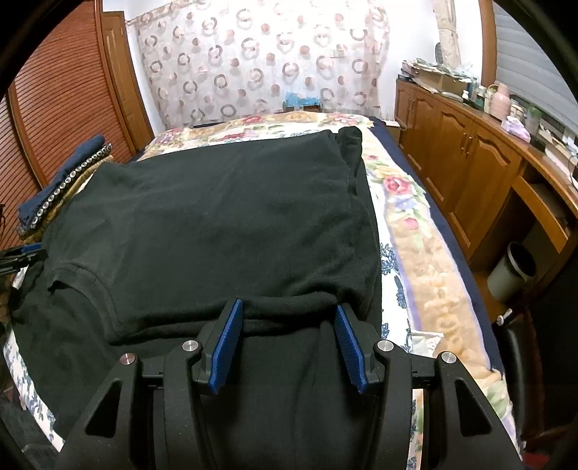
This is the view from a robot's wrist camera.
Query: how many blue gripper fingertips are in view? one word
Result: Two
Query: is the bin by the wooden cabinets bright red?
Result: No, the bin there is grey.
Query: Is the spot at pixel (250, 196) set back farther from the camera than the spot at pixel (336, 393)? Answer yes or no.
Result: yes
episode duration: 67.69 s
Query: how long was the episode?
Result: 67.69 s
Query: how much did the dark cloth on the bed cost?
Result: Can't tell its price from the photo.
Query: Estimate depth: the bed near (426, 230). (in millimeters) Reply in plain English.
Result: The range from the camera to the bed near (426, 230) is 511 mm.
